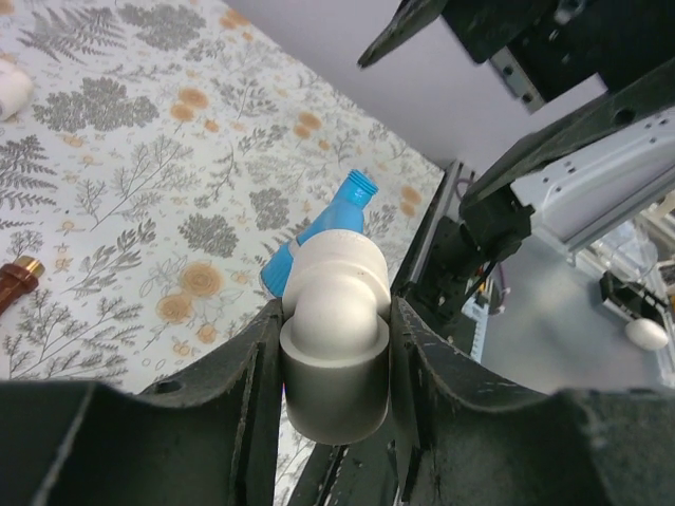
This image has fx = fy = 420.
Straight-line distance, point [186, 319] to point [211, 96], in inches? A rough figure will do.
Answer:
14 in
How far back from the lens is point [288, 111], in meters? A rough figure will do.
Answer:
0.65 m
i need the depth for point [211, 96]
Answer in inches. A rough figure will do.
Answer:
23 in
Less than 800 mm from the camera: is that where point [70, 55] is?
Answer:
yes
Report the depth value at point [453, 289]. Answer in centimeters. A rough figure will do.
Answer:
57 cm
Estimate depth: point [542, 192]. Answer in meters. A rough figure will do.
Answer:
0.47 m
